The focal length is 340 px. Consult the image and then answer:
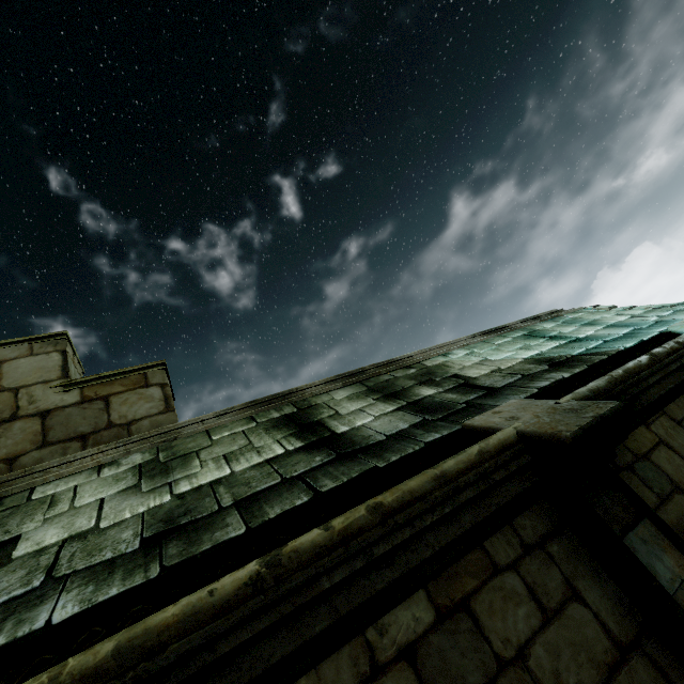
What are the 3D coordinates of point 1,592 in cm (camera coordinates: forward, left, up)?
(171, 170, -126)

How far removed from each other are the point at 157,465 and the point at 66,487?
0.63 metres

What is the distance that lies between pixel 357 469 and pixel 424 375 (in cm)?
210

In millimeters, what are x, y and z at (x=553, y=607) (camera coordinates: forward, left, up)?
(1818, -1122, -1412)

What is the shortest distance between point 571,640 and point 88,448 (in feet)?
13.0

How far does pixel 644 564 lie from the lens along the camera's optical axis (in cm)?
194

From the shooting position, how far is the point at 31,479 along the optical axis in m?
2.81

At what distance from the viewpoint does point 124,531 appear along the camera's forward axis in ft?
6.76

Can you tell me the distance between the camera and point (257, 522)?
1899 mm

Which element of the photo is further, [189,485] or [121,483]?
[121,483]

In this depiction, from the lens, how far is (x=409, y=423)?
9.50 ft

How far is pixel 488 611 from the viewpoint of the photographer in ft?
5.73

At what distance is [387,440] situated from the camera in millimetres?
2676

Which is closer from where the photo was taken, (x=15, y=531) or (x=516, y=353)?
(x=15, y=531)

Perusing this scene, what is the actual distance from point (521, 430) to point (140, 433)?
3490mm

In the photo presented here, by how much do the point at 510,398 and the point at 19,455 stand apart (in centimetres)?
450

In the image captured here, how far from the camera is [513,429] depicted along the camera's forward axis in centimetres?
228

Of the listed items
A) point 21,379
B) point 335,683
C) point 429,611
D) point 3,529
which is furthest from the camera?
point 21,379

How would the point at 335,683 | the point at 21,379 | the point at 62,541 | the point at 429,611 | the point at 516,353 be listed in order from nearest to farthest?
1. the point at 335,683
2. the point at 429,611
3. the point at 62,541
4. the point at 21,379
5. the point at 516,353

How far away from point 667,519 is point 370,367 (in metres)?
3.10

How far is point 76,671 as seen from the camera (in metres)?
1.14

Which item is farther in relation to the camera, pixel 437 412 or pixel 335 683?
pixel 437 412

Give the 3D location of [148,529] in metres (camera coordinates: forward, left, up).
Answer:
(2.03, 1.15, -1.11)
